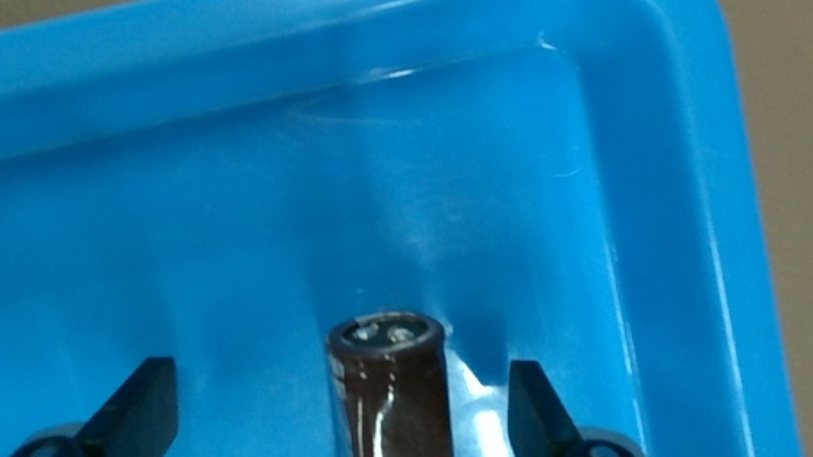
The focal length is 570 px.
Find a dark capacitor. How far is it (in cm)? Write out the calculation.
Pixel: (396, 419)
Endpoints: (346, 422), (450, 414)
Apparent size = sqrt((450 - 346)^2 + (422 - 414)^2) = 104 px
True size ≈ 2.5 cm
Depth = focal length * true size / apparent size = 570 * 2.5 / 104 = 13.7 cm
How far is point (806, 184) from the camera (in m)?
0.161
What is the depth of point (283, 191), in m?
0.152
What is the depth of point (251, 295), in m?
0.154
